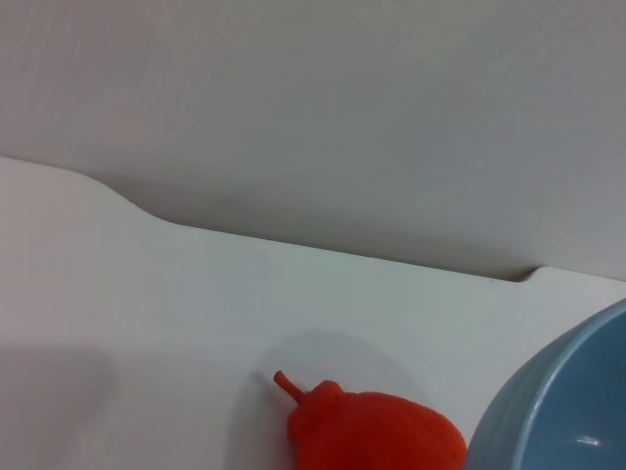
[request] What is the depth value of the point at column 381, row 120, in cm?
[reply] Approximately 34.4 cm.
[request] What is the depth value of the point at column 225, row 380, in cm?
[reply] Approximately 30.5 cm.
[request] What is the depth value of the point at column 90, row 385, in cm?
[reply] Approximately 26.7 cm.
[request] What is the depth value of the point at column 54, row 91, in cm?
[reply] Approximately 28.5 cm.
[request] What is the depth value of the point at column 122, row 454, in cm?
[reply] Approximately 25.8 cm.
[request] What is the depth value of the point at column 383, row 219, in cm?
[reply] Approximately 42.6 cm.
